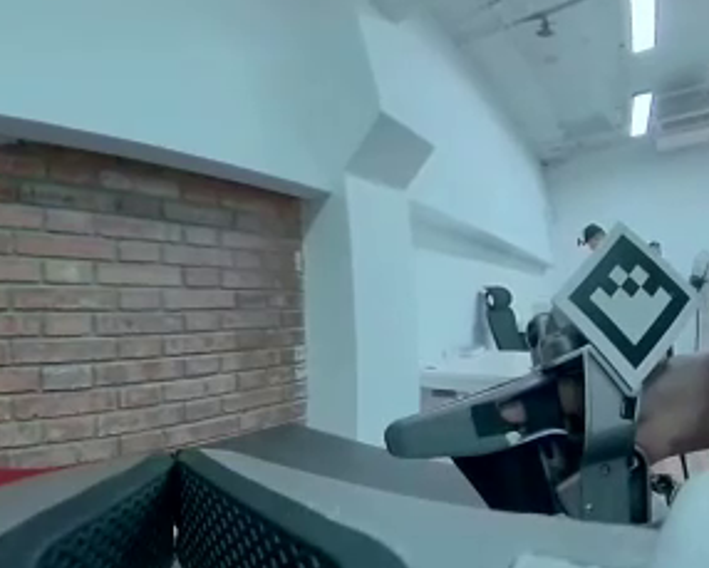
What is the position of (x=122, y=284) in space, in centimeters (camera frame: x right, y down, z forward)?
(-53.0, 0.5, 76.2)

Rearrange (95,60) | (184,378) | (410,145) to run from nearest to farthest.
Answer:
(95,60) < (184,378) < (410,145)

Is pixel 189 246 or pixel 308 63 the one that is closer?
pixel 189 246

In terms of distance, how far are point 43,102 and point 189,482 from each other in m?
0.786

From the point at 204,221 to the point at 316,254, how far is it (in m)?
0.430

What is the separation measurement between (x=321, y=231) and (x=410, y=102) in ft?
1.842

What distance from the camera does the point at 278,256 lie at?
1.221 meters

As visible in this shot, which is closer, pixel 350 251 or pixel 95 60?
pixel 95 60

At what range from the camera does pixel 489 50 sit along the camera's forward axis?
10.488 ft

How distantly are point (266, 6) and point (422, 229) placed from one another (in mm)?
1344

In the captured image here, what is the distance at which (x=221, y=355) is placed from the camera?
3.289 ft

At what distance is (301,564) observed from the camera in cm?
6.6

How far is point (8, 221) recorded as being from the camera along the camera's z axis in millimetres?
536

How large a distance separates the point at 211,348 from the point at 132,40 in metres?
0.833

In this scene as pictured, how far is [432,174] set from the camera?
1.905 m

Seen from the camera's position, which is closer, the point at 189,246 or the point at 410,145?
the point at 189,246

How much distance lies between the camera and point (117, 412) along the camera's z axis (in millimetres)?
731

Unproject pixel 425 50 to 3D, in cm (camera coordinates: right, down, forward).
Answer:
(52.5, -138.4, 222.0)

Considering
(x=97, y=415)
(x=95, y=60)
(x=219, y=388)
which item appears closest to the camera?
(x=95, y=60)

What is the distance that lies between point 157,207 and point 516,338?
2583mm

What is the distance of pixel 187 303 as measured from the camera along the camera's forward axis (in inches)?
35.96

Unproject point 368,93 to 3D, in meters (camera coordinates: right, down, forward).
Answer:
(0.076, -0.593, 1.163)

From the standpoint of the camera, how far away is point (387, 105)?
3.866 feet
